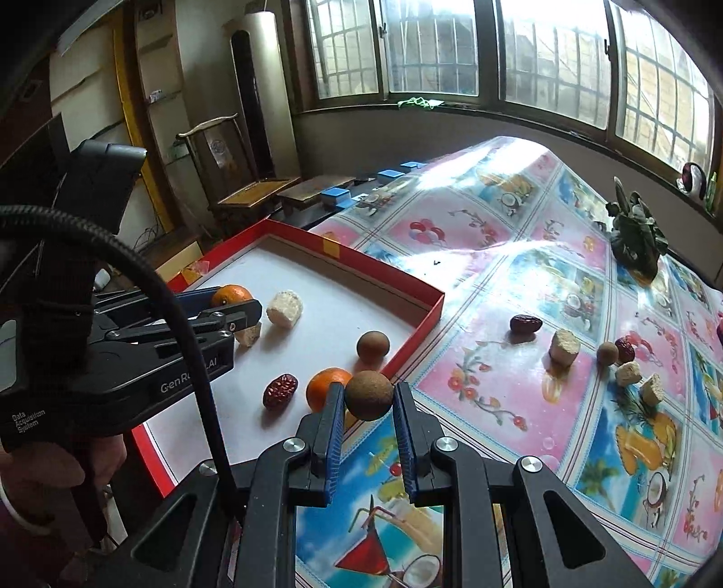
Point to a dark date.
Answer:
(525,324)

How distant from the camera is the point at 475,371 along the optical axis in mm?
208

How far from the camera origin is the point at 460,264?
305mm

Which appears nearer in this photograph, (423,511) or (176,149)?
(423,511)

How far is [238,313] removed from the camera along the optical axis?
6.58 inches

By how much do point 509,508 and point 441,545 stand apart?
0.10 meters

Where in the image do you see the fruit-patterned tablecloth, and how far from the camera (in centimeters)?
(497, 384), 19.7 centimeters

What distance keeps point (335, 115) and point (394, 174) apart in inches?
57.06

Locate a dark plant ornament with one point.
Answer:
(637, 239)

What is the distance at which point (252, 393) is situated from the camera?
0.661 feet

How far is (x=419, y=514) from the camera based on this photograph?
0.458ft

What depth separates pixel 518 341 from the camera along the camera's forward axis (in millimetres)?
222

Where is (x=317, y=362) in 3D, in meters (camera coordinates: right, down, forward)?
(-0.037, 0.032, 0.220)

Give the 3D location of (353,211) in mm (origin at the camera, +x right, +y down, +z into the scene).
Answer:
(-15, -152, 363)

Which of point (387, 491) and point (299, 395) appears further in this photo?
point (299, 395)

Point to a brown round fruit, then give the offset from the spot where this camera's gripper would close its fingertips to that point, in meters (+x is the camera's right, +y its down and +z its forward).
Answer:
(368, 396), offset (0.001, -0.004, -0.011)

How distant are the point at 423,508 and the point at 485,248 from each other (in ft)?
0.99

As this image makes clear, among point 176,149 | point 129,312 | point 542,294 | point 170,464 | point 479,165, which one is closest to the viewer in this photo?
point 129,312

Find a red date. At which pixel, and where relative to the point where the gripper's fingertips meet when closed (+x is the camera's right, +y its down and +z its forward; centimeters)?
(280, 391), offset (-6.0, 1.3, 5.7)

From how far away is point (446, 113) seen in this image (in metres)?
1.03

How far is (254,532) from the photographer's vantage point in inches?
1.80

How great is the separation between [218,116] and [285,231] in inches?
70.23
